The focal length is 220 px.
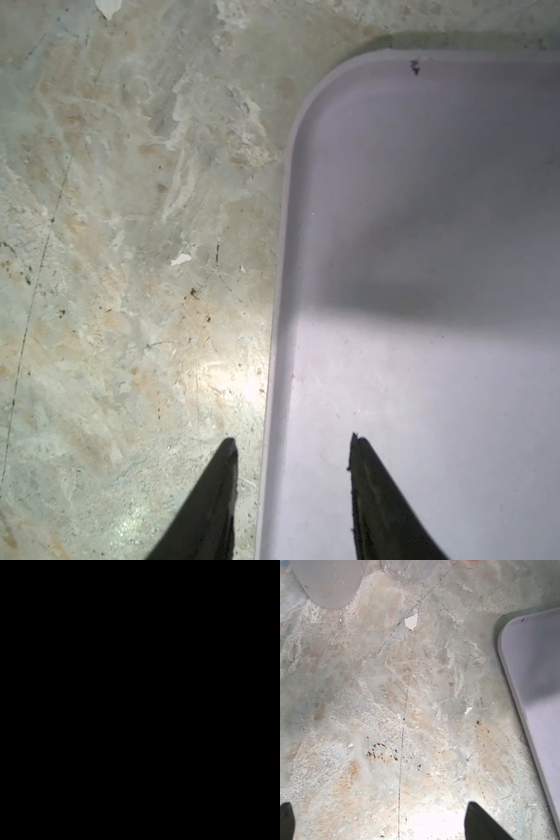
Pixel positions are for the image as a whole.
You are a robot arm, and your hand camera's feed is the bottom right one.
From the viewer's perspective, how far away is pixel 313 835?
194 mm

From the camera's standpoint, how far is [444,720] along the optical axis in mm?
249

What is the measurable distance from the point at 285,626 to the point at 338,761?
139mm

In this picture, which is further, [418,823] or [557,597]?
[557,597]

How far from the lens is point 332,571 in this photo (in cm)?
14.5

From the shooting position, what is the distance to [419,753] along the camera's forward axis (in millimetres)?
236

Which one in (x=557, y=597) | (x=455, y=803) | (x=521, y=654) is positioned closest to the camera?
(x=455, y=803)

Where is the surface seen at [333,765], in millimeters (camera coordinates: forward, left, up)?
(206, 84, -58)

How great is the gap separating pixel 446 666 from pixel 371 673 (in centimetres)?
8.5

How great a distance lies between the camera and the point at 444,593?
269 millimetres

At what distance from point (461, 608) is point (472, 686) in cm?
8.9

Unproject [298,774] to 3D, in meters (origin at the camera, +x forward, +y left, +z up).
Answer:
(0.194, 0.113, -0.065)

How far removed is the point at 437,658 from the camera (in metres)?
0.255

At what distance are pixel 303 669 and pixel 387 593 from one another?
12.3cm

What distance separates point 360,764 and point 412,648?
0.127 m

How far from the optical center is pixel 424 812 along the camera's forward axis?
23.1cm

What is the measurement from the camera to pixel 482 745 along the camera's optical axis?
0.260 m

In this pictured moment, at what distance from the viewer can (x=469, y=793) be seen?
0.249m

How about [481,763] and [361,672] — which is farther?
[481,763]

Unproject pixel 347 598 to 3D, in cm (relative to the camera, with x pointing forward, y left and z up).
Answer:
(20.3, 7.1, 9.3)

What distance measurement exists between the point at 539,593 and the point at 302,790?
354 millimetres

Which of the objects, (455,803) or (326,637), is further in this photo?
(455,803)

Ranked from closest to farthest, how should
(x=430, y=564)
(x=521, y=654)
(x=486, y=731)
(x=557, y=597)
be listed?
(x=430, y=564), (x=486, y=731), (x=521, y=654), (x=557, y=597)
